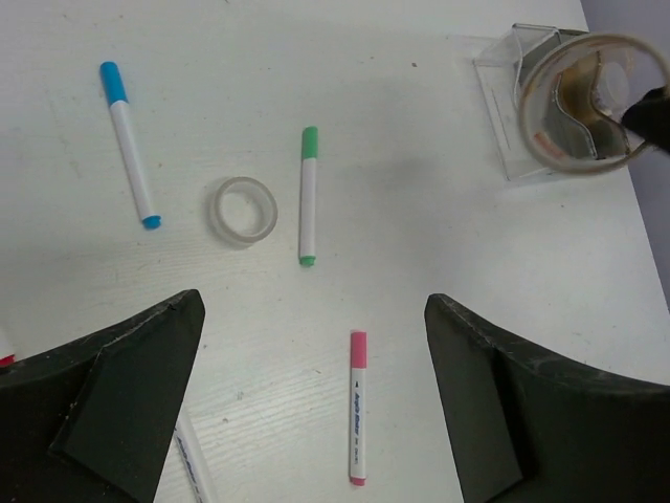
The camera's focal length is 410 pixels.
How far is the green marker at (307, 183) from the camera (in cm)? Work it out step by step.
Physical span ≈ 12.2 cm
Endpoints: (306, 265), (309, 127)
Span in the image = √((309 − 306)² + (265 − 127)²) = 138 px
Depth = focal length × physical span / span in the image = 410 × 12.2 / 138 = 36.2 cm
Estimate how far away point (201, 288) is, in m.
0.304
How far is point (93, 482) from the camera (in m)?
0.084
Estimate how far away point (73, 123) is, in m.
0.281
